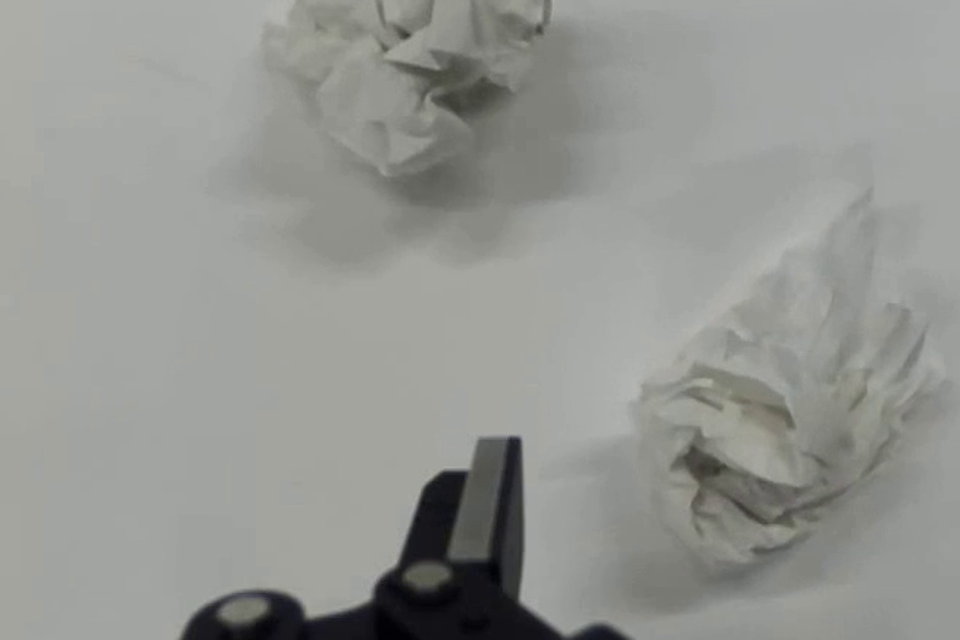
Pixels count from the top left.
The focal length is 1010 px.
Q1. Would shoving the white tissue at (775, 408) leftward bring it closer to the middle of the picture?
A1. Yes

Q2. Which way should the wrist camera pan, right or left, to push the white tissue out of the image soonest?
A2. Left

